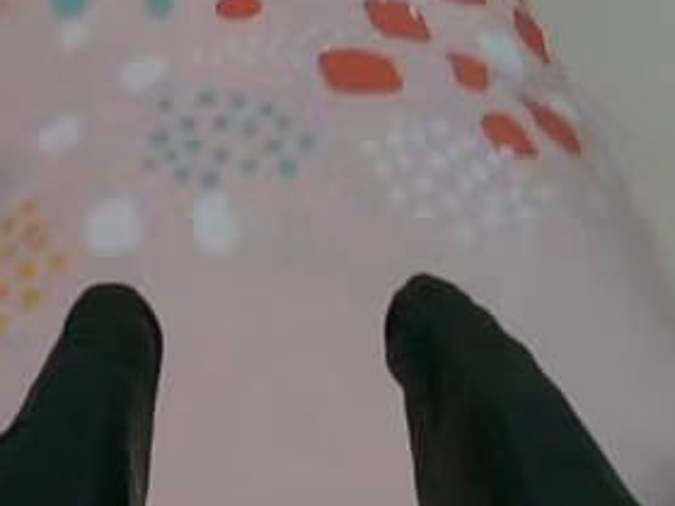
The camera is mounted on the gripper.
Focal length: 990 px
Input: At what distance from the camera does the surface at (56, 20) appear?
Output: 16.0 inches
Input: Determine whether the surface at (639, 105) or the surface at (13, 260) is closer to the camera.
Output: the surface at (13, 260)
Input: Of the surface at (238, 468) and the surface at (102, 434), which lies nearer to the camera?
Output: the surface at (102, 434)
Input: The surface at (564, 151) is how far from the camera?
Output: 15.2 inches
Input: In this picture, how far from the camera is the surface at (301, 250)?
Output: 13.0 inches
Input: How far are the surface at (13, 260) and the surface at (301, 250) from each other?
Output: 4.1 inches
